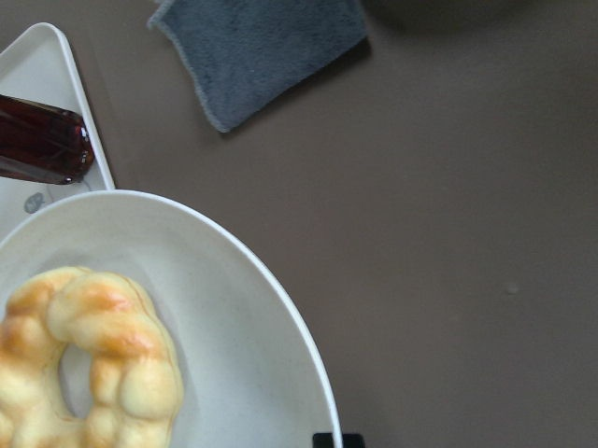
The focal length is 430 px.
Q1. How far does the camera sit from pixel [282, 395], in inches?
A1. 6.5 in.

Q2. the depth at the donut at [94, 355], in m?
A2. 0.173 m.

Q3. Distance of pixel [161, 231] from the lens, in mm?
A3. 177 mm.

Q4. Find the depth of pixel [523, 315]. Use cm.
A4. 23.7 cm.

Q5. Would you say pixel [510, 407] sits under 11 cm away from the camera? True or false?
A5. False.

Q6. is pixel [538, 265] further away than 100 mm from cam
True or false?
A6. True.

